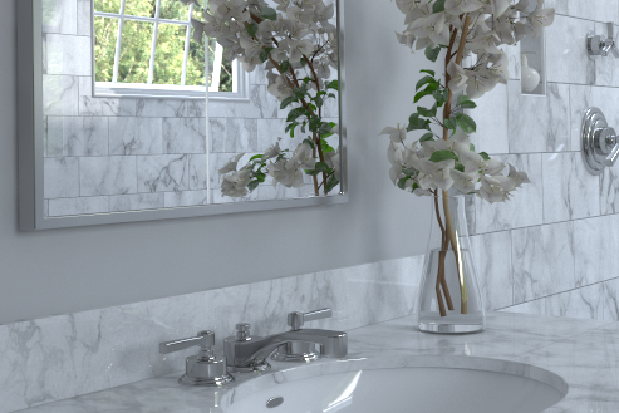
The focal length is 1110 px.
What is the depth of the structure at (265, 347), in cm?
162.5
